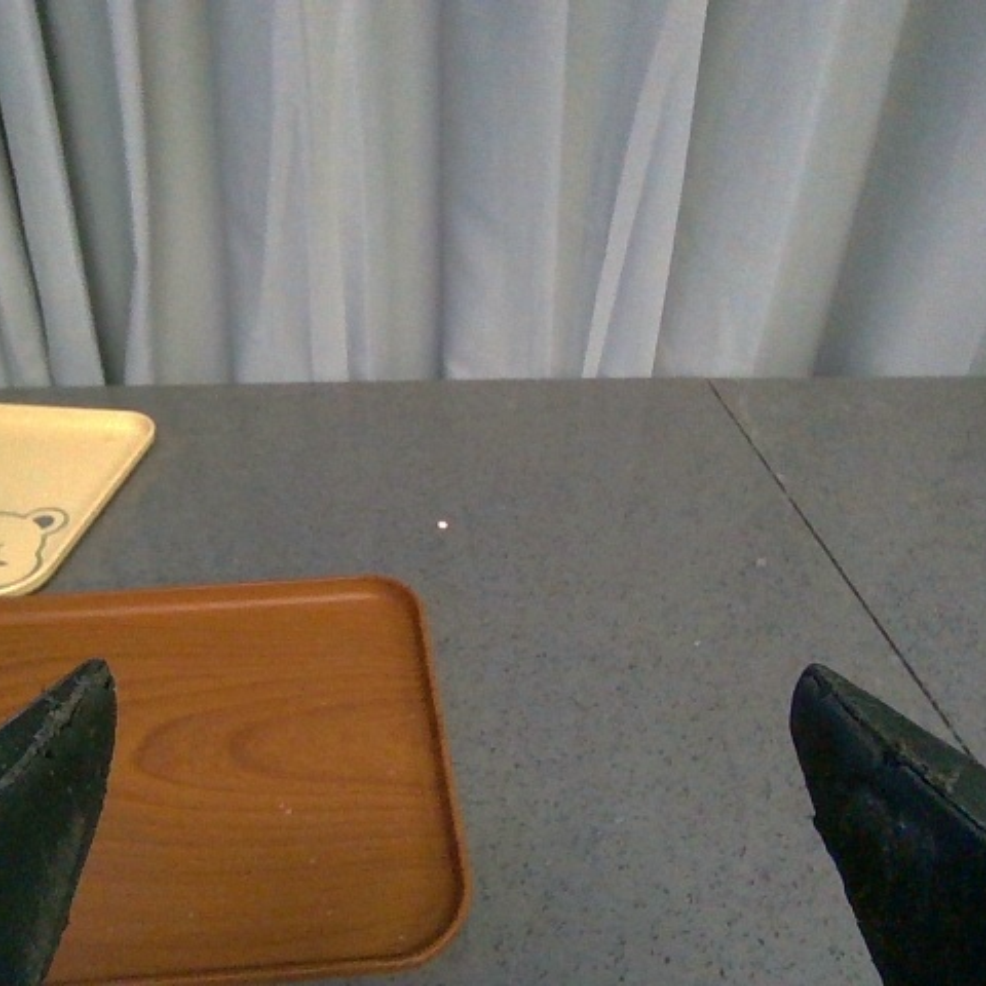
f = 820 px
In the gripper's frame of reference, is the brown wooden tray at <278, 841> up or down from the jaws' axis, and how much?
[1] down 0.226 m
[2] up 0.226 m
[1]
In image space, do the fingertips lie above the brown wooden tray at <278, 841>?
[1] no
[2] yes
[2]
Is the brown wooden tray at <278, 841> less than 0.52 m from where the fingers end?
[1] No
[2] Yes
[2]
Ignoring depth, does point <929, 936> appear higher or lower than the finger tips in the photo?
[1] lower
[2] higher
[1]
